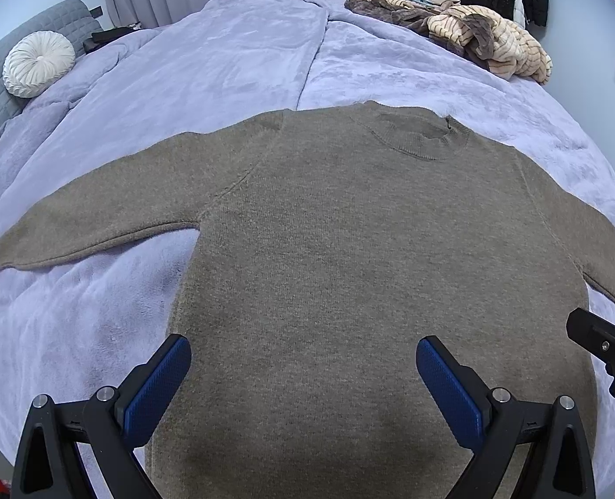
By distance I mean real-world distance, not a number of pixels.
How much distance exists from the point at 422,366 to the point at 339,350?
0.087 metres

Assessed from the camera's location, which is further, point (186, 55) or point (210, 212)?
point (186, 55)

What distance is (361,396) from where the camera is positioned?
16.1 centimetres

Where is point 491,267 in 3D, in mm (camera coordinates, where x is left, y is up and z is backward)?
(-167, -15, -205)

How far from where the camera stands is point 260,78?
1.207 feet

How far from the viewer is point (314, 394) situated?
0.532 feet

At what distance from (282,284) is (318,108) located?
0.779 ft

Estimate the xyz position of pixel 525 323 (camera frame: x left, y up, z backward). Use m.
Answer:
(-0.194, -0.063, -0.176)

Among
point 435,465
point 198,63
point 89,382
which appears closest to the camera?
point 435,465

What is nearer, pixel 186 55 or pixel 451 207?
pixel 451 207

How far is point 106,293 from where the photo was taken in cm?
19.2

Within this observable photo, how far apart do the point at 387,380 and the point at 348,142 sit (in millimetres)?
232

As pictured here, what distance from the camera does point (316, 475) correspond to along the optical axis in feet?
0.426

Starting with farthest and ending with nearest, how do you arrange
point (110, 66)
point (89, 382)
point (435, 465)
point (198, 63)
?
point (110, 66), point (198, 63), point (89, 382), point (435, 465)

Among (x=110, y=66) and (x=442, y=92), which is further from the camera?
(x=110, y=66)

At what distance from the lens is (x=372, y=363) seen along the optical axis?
0.172 m

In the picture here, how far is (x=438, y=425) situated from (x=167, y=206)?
0.289 meters

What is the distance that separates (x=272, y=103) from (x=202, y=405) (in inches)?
14.16

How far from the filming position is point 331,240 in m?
0.220

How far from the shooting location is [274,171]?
0.827ft

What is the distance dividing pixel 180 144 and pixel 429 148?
29.4cm

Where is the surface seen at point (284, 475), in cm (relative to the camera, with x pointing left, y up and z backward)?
(1.4, -14.6, -13.0)

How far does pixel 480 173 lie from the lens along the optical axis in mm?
264
